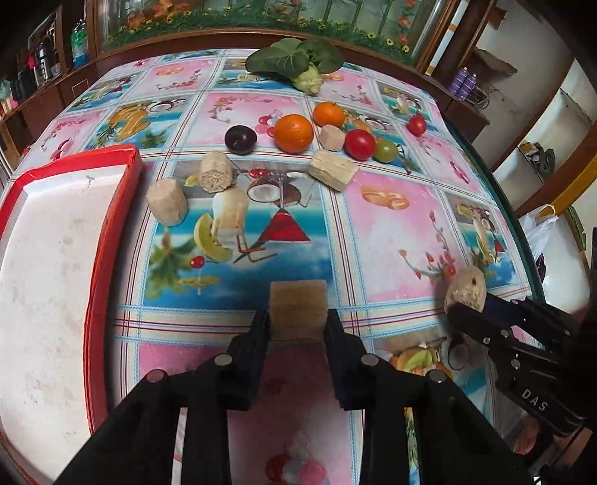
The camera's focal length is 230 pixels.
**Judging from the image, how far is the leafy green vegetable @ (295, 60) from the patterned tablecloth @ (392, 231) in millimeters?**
My estimate is 264 millimeters.

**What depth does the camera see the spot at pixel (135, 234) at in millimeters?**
It's roughly 130 millimeters from the lens.

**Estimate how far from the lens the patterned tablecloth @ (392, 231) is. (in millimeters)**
I'd say 175 millimeters.

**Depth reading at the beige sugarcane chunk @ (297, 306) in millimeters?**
Somewhere near 102 millimeters.

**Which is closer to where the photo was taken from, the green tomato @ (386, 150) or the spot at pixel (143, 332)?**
It's the spot at pixel (143, 332).

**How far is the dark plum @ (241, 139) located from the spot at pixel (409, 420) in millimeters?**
Just about 241 millimeters.

